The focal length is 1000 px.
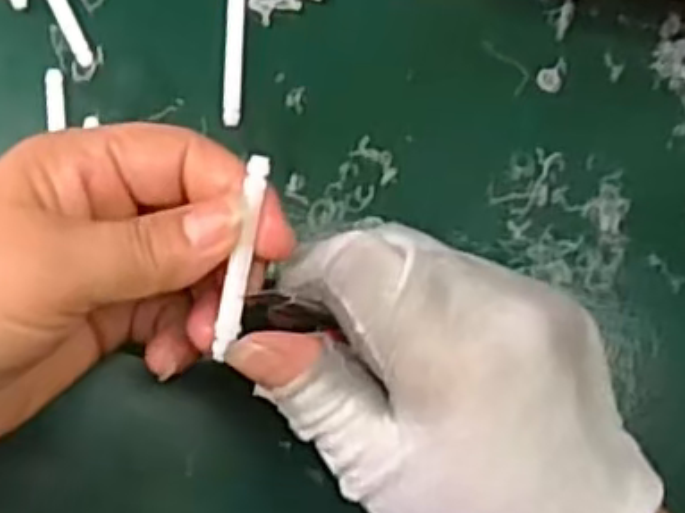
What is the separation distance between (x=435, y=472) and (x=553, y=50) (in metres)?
0.203

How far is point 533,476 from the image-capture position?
0.895 feet

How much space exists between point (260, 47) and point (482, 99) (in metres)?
0.090

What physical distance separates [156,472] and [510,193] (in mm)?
172

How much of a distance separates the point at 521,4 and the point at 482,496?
0.711ft

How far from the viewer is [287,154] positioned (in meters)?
0.383

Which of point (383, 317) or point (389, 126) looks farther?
point (389, 126)

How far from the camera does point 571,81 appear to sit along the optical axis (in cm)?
41.0

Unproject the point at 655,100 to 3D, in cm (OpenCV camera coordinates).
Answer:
(12.3, -6.3, 41.8)

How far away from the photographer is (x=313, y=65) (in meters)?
0.389

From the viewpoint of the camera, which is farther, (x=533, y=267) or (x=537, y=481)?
(x=533, y=267)

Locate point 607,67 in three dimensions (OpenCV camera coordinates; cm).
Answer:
(10.4, -7.6, 41.4)

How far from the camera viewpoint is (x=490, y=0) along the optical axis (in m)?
0.408

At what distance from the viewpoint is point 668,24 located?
0.419 metres

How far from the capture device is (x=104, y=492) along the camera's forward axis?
0.358m

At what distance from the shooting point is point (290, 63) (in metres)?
0.386

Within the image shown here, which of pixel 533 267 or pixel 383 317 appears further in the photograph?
pixel 533 267

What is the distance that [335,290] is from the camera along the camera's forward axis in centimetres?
28.1

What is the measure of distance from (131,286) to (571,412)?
0.124 metres

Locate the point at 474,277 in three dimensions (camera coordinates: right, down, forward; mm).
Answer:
(37, 6, 294)

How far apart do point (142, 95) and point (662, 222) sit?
209mm
